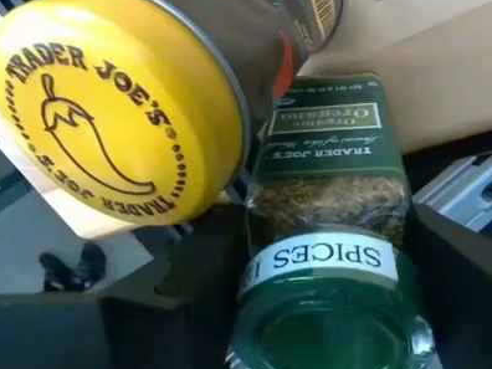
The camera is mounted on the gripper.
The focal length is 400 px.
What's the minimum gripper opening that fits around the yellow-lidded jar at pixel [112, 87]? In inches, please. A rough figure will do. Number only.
2
